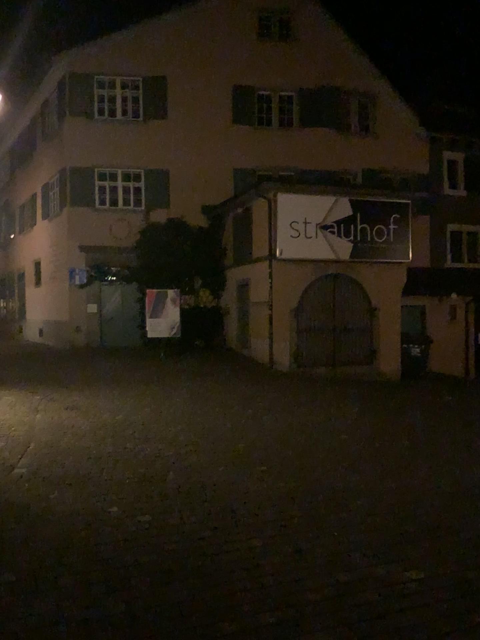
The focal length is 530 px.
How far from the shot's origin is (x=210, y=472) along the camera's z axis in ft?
15.4

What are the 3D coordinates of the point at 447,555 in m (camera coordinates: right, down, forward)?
(1.30, 1.50, 3.31)

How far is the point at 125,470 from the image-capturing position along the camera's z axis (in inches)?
180

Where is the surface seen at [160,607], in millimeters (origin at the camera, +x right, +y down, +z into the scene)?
(-382, 1424, 2574)

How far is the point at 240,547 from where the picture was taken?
3.27 meters

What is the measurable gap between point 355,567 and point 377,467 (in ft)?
6.56

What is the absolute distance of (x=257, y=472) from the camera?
187 inches

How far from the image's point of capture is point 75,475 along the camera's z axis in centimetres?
438

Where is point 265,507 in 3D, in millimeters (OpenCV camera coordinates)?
(193, 1441, 3945)

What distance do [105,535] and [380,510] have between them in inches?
78.8

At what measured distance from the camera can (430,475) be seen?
4.83 metres

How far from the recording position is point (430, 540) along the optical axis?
3506 mm

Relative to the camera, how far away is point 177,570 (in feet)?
9.67

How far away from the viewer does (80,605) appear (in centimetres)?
256

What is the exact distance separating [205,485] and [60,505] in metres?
1.15
